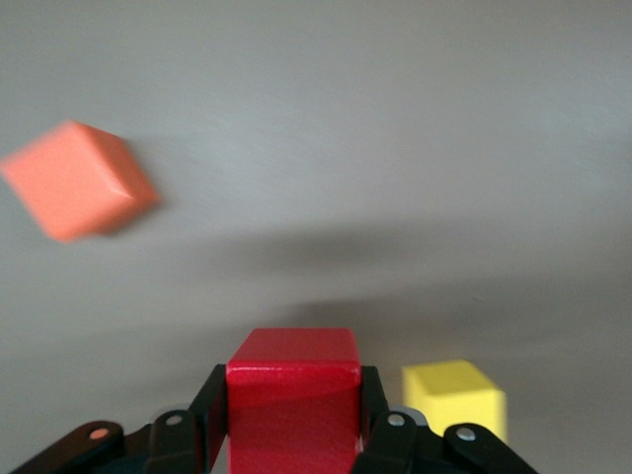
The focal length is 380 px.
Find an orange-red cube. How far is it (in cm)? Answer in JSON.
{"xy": [79, 179], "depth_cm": 21.6}
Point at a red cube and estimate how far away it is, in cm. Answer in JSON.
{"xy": [292, 396], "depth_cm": 14.4}
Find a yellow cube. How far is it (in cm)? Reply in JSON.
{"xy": [454, 396], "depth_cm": 25.0}
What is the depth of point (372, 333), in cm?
29.0
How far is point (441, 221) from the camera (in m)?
0.283
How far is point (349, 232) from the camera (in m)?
0.279
